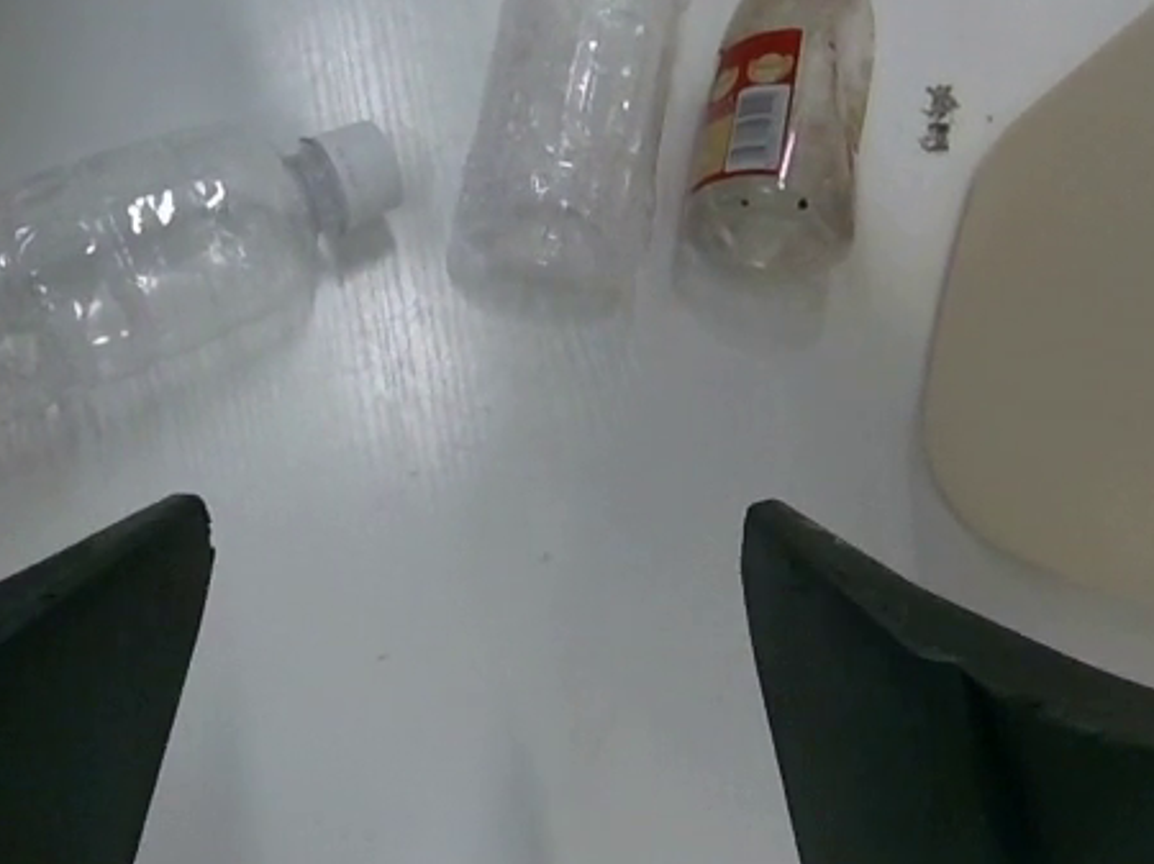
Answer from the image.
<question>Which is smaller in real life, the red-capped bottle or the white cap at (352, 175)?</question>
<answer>The white cap.</answer>
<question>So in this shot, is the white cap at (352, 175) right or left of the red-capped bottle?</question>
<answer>Left.</answer>
